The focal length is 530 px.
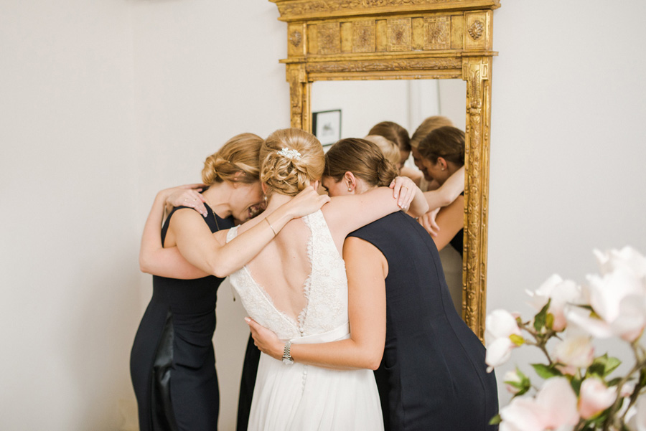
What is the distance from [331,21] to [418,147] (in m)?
0.65

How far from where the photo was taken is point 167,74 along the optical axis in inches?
106

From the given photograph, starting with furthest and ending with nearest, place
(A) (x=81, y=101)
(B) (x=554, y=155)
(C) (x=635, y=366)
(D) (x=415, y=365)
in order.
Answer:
(A) (x=81, y=101) > (B) (x=554, y=155) > (D) (x=415, y=365) > (C) (x=635, y=366)

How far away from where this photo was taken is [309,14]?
223 cm

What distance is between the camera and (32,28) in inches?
89.2

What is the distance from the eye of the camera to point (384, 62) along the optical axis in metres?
2.13

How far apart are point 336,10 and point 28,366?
2.05 meters

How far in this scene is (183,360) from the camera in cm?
200

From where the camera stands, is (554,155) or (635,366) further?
(554,155)

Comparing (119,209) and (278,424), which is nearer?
(278,424)

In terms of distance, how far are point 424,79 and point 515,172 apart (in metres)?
0.51

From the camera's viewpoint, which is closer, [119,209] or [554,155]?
[554,155]

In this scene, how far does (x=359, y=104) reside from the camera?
2.21m

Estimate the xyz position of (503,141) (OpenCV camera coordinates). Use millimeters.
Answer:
(694, -284, 2033)

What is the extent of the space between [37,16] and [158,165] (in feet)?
2.84

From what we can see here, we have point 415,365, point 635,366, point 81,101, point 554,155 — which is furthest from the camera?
point 81,101

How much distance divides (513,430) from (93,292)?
2446 mm

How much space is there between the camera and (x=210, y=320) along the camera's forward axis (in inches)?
82.6

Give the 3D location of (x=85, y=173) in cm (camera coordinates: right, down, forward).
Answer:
(-115, -20, 255)

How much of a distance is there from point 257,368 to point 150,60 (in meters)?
1.65

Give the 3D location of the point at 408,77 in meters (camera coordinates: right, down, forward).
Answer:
(0.34, -0.55, 2.10)

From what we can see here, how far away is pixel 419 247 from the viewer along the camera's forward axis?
1607 mm

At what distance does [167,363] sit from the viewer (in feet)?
6.48
